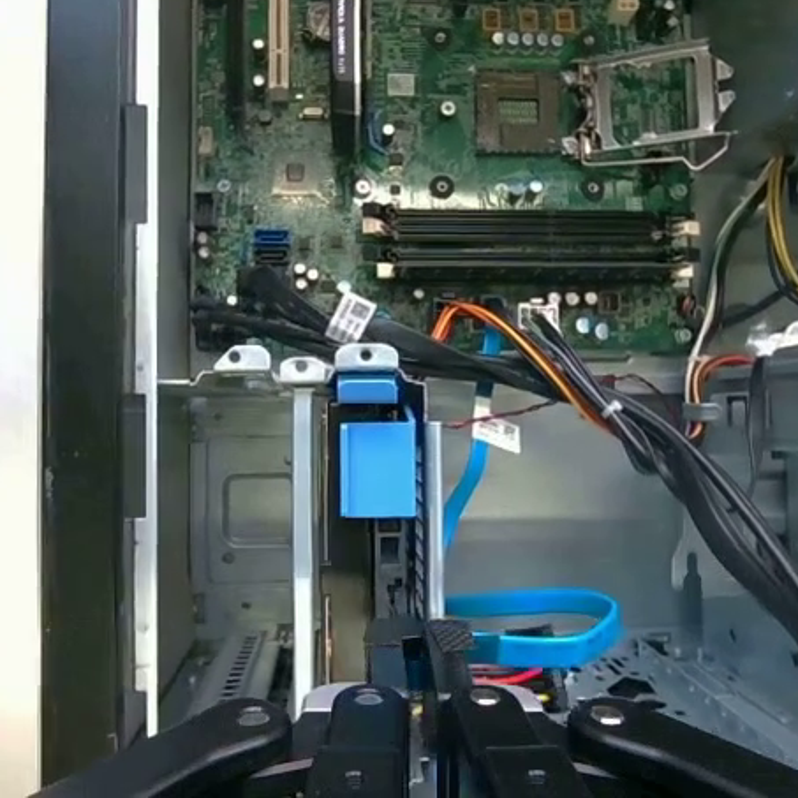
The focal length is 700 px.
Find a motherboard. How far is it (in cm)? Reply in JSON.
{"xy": [515, 129], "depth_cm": 34.1}
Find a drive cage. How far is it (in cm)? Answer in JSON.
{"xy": [242, 483], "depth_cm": 34.4}
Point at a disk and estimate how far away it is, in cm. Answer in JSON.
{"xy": [374, 464], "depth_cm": 19.2}
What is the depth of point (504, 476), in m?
0.354
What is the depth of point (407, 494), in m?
0.193
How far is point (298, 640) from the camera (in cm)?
19.3
